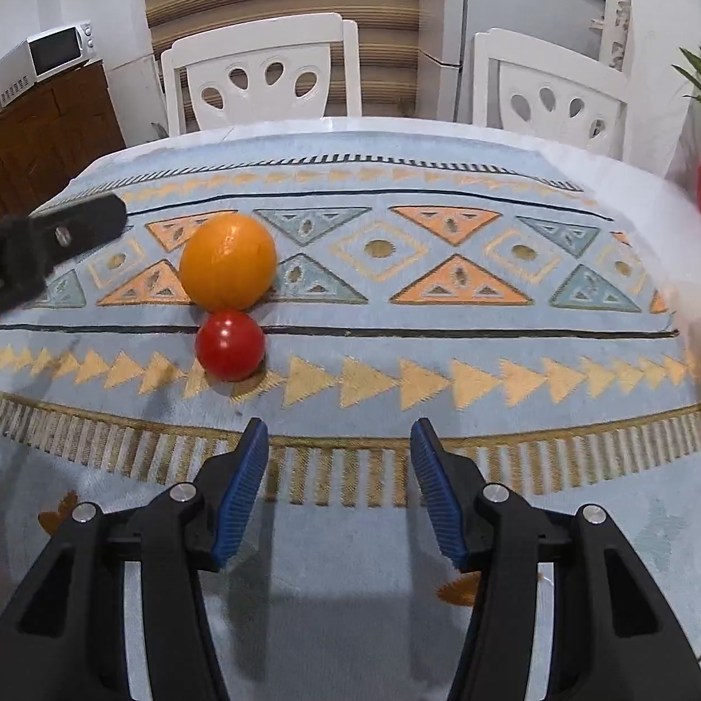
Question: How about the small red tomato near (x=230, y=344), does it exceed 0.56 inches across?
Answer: yes

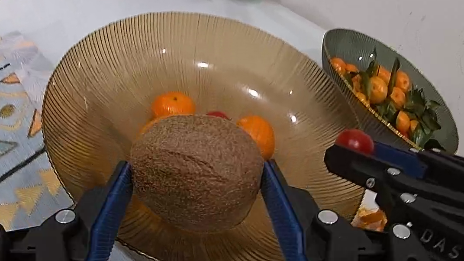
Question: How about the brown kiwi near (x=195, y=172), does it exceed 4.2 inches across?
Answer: no

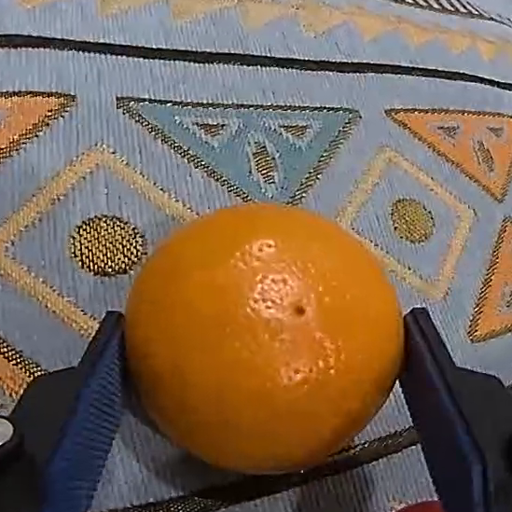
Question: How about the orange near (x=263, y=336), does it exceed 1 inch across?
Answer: yes

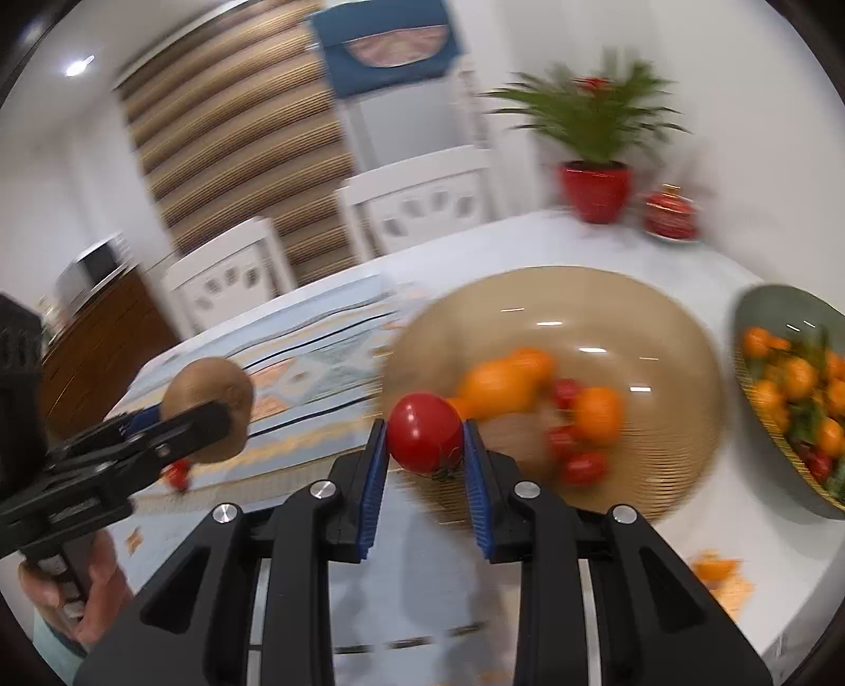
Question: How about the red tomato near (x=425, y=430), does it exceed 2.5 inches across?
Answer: no

